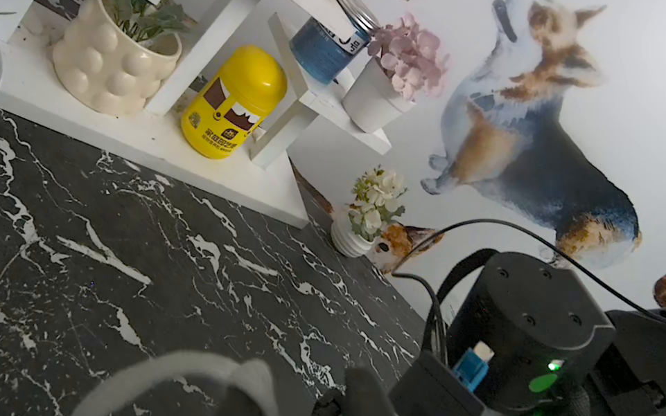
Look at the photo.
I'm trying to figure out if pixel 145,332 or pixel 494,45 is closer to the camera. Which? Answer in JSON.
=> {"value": "pixel 145,332"}
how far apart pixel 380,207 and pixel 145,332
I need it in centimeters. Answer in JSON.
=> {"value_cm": 33.0}
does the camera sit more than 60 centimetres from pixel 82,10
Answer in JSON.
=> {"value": false}
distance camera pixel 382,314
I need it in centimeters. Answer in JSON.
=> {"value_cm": 66.9}
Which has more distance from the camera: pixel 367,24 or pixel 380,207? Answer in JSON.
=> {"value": "pixel 380,207"}
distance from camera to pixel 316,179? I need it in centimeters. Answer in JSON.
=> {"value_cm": 75.7}
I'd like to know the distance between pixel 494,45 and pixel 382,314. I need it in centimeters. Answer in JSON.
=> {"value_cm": 38.6}
